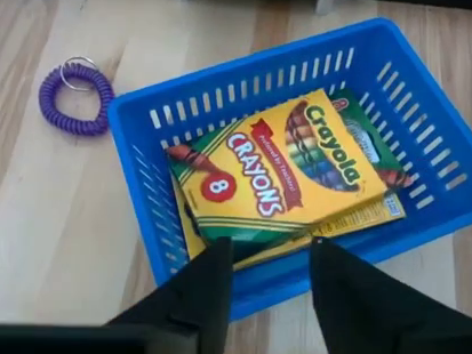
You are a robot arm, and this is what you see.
Prompt: Getting the yellow-and-green Crayola crayon box at (277, 170) to the blue bin at (361, 56) means moving it which way on screen, right or left?
Response: right

Prompt: Determine whether the blue bin at (361, 56) is down or up from the yellow-and-green Crayola crayon box at (277, 170) in the image.
Response: up

Prompt: Would the gripper, opening to 5cm, be wide enough for the yellow-and-green Crayola crayon box at (277, 170)?
Response: no

